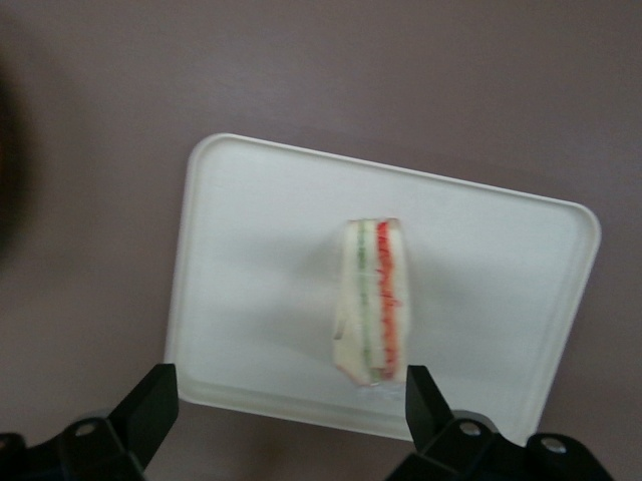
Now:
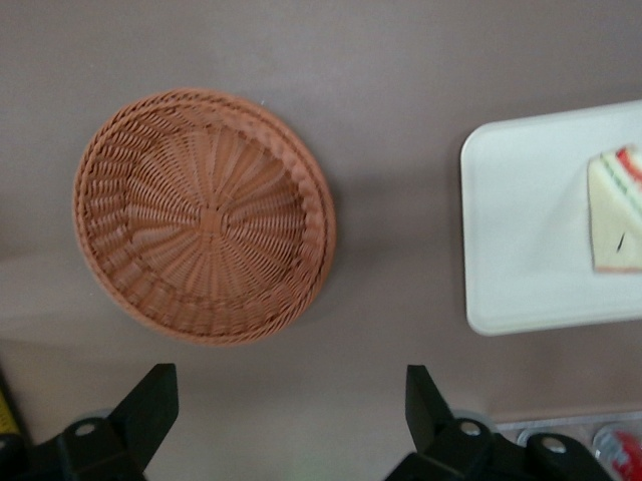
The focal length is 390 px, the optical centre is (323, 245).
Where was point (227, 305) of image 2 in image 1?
out of view
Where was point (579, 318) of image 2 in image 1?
[308, 416]
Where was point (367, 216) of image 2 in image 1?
[68, 203]
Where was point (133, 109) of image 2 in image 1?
out of view
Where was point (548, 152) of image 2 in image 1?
[302, 195]
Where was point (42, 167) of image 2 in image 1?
out of view
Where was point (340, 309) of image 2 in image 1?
[11, 313]
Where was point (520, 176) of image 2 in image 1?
[264, 214]
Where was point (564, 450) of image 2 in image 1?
on the gripper
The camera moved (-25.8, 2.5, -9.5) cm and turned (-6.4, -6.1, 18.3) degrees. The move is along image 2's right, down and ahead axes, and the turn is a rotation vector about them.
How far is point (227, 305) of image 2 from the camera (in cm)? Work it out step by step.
In image 1: out of view, so can't triangulate
Estimated depth ~ 49.7 cm
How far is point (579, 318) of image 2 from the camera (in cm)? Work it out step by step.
In image 1: (308, 416)
Lens distortion: small
With the camera's turn undone = (308, 416) rotated by (6.4, 6.1, -18.3) degrees = (395, 358)
Disparity in x = 395 - 579 = -184 px
Pixels from centre = 395 - 323 = 72 px
Depth = (focal length * move right - pixels from centre * move ahead) / disparity = (390 * (-25.8) - 72 * (-9.5)) / (-184) = (-10062 - (-684)) / (-184) = -9378 / (-184) = 51.0 cm
